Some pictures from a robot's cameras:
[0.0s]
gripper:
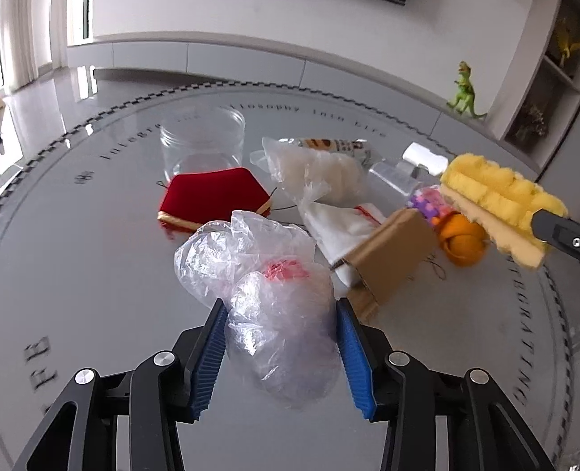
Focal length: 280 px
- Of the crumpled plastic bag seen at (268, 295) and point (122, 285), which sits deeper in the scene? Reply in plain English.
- That would be point (122, 285).
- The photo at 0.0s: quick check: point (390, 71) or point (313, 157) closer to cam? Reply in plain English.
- Closer: point (313, 157)
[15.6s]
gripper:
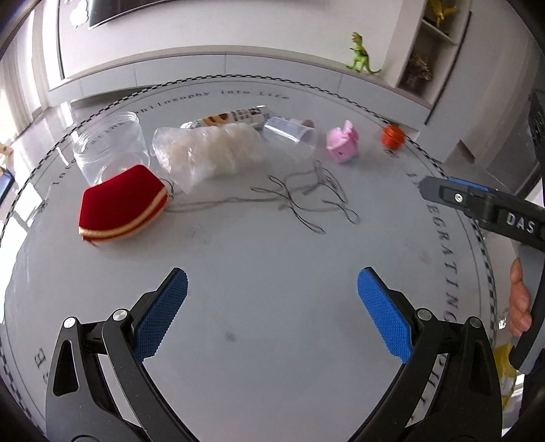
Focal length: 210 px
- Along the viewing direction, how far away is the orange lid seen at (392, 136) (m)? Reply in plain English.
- It's roughly 0.285 m from the lens.
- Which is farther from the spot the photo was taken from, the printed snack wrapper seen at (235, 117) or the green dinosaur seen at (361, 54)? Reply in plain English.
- Looks like the green dinosaur.
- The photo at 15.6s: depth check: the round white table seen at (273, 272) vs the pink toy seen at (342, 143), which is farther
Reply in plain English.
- The pink toy is deeper.
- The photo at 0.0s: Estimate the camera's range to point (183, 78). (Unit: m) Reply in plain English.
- Maybe 1.385 m.
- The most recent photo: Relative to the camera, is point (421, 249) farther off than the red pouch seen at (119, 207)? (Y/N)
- Y.
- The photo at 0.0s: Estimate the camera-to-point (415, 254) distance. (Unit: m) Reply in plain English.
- 0.194 m from the camera.
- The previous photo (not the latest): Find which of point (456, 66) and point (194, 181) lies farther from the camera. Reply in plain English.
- Point (456, 66) is further away.
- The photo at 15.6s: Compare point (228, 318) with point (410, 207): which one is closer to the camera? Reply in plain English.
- point (228, 318)
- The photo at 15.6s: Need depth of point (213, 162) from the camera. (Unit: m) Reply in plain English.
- It's 0.175 m away.
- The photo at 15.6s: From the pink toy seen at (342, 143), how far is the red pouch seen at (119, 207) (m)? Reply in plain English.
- Roughly 0.241 m.
